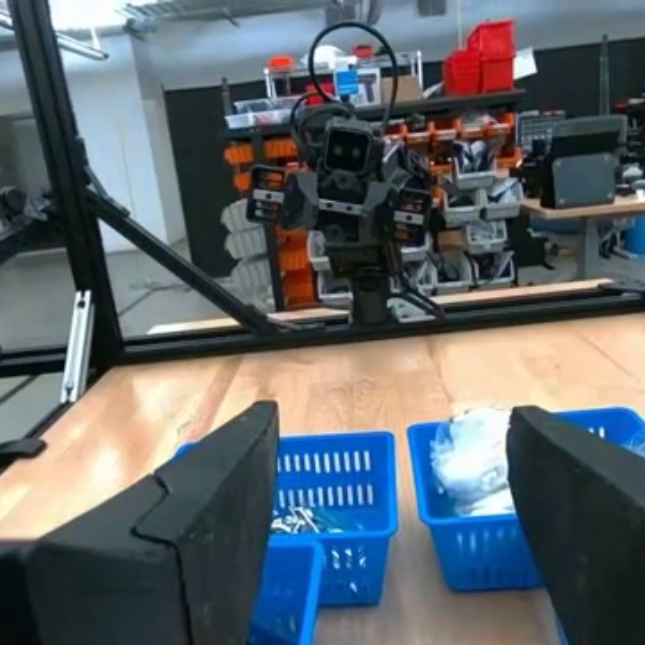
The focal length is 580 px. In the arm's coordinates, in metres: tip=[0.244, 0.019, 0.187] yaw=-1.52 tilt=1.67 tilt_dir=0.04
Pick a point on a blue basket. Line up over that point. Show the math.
Blue basket: pixel (479, 543)
Going straight down, the gripper lands: below the picture
Offset right in the picture ≈ 0.048 m
Offset up in the picture ≈ 0.165 m
Picture right, in the arm's axes = (cos(yaw), sin(yaw)) = (cos(-1.52), sin(-1.52)) = (0.051, -0.999)
Picture up, in the arm's axes = (-sin(yaw), cos(yaw)) = (0.999, 0.051)
Move = offset right × picture right + offset up × picture up = 0.048 × (0.051, -0.999) + 0.165 × (0.999, 0.051) = (0.167, -0.040) m
Target = tip + move = (0.244, 0.019) + (0.167, -0.040) = (0.411, -0.021) m
Distance to move = √(0.167² + (-0.040)²) = 0.172 m
Lined up before the move (within 0.02 m)? 0.172 ≥ 0.02, so no
